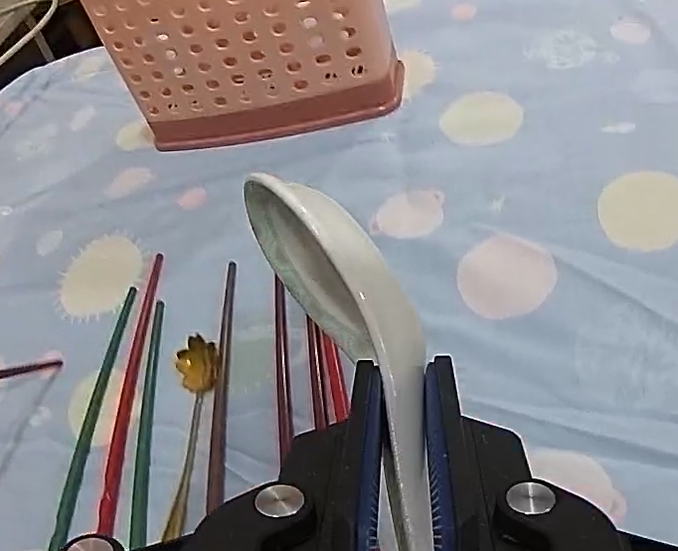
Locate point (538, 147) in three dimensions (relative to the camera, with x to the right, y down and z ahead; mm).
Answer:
(112, -72, 330)

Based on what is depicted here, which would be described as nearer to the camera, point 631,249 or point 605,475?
point 605,475

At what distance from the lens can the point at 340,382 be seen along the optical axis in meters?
0.272

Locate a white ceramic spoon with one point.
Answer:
(322,258)

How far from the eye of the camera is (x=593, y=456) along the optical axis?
22.0cm

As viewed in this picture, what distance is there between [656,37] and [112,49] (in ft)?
1.239

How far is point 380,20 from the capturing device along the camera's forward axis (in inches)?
13.96

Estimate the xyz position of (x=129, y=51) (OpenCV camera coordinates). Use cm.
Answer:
(-14.2, -14.4, 37.2)

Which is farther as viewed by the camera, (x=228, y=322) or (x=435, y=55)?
(x=435, y=55)

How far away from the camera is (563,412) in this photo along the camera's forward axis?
235 mm

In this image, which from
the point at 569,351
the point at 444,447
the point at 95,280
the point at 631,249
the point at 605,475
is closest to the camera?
the point at 444,447

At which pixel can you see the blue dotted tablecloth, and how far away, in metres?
(649, 275), 0.260 metres

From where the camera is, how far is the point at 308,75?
370 millimetres

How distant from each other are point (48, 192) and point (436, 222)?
1.028 feet

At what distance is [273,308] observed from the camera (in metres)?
0.313

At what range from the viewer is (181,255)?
0.357 metres

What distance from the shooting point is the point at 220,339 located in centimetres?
31.1

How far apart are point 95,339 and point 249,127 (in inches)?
6.82

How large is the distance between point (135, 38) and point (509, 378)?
30.6cm
